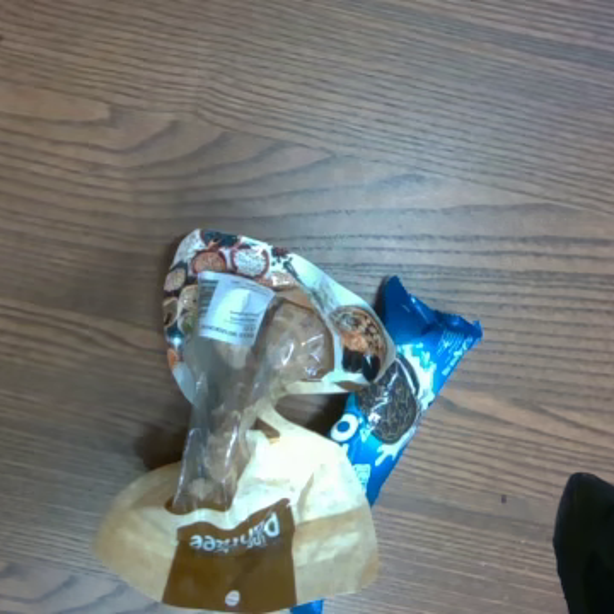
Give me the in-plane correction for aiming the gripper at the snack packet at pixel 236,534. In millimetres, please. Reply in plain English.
Shift 10 millimeters left and 163 millimeters down.
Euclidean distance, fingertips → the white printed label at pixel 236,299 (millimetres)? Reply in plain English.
My estimate: 200 millimeters.
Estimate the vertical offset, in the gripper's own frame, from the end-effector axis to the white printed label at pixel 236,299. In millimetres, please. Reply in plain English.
Go 51 millimeters down.
